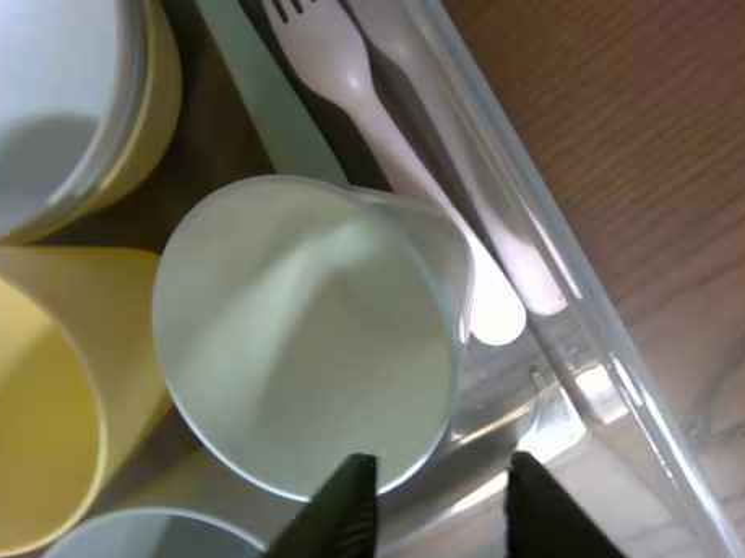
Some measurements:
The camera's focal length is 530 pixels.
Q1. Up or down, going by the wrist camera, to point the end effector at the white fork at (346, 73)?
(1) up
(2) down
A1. 1

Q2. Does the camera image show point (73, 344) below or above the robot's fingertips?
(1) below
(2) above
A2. 2

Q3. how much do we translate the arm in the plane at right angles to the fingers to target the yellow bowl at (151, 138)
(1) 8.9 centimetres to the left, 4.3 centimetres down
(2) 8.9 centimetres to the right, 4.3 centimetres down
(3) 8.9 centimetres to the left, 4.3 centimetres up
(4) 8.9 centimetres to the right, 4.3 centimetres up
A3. 3

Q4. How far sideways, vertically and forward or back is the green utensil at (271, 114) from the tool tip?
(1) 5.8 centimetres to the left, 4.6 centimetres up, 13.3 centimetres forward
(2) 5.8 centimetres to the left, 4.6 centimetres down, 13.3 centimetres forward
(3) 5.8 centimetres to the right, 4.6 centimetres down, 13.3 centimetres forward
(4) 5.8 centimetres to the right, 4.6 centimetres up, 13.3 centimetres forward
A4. 1

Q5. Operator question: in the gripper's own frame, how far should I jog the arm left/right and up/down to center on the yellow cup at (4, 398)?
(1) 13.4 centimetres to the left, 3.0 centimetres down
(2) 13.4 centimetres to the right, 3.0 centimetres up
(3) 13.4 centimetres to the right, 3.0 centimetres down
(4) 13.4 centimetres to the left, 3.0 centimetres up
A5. 1

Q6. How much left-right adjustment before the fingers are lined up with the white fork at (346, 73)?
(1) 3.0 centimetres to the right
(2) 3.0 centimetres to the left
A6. 2

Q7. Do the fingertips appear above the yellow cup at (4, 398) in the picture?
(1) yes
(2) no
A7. 2

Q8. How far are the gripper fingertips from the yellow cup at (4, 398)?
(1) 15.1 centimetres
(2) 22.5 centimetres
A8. 1

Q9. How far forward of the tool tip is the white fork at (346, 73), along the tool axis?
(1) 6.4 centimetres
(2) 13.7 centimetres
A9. 2

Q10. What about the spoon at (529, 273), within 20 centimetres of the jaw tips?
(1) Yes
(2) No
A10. 1

